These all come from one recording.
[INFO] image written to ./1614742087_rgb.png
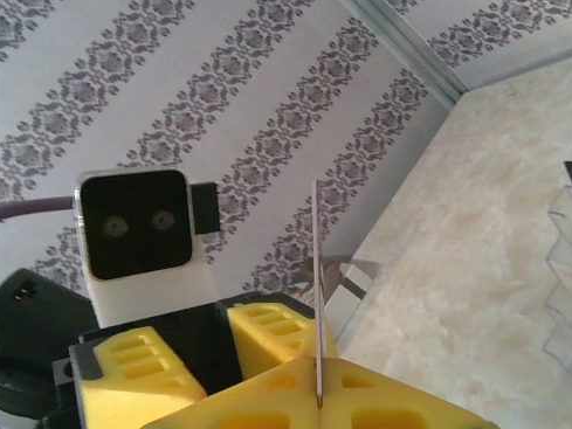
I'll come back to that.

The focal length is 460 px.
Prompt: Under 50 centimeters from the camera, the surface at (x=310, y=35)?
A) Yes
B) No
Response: B

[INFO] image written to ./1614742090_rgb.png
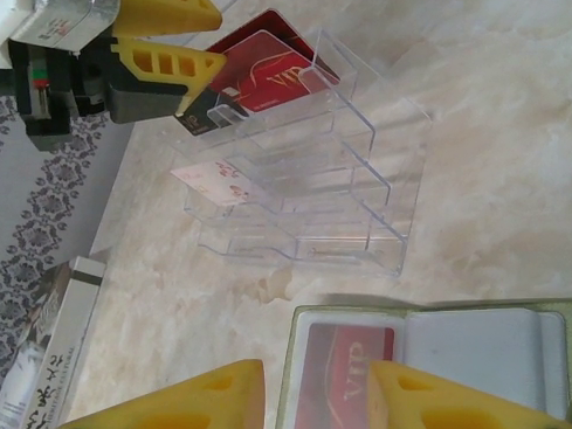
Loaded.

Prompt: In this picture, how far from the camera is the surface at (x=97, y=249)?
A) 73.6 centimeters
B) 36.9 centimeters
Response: A

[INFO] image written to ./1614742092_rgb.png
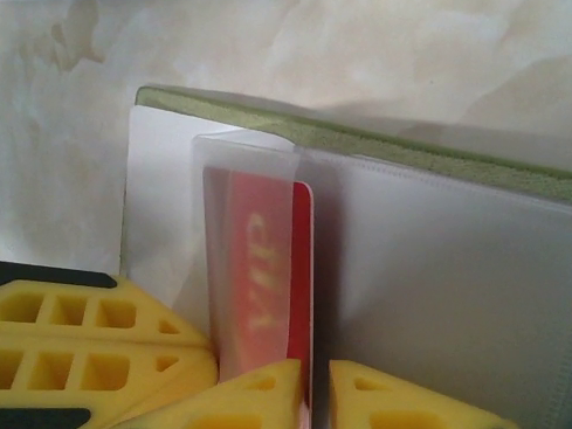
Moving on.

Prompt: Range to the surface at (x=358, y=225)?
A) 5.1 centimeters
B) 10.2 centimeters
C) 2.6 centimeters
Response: B

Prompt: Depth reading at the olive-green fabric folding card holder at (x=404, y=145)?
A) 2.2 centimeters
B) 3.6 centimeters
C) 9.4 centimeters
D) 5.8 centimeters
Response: C

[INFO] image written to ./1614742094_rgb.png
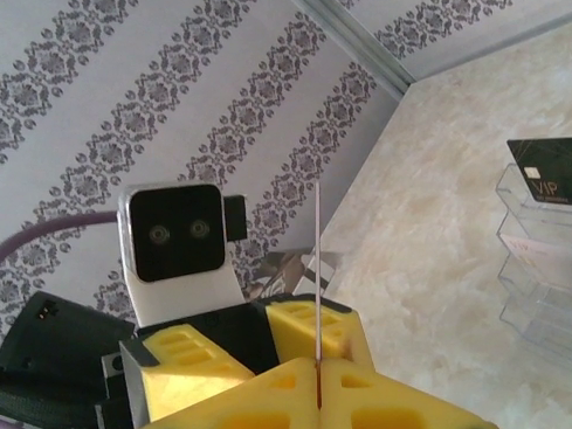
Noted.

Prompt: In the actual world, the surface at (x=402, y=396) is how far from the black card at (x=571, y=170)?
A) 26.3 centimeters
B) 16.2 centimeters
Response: A

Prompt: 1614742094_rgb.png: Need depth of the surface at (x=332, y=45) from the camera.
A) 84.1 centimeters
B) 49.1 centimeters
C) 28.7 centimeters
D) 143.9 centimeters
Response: A

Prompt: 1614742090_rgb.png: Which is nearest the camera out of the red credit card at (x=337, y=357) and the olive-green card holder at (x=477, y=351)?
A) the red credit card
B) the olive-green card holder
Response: B

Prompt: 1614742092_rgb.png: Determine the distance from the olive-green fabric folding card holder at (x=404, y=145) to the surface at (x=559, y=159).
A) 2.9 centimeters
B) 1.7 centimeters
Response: A

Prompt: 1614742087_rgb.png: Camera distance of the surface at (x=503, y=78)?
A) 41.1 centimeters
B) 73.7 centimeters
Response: B

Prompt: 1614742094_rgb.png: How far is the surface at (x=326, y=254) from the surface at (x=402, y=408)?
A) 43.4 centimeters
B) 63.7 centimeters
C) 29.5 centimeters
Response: B

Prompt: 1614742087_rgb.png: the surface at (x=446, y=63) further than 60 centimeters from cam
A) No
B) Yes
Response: B

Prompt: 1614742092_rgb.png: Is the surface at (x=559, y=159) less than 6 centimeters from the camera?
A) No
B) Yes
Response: A

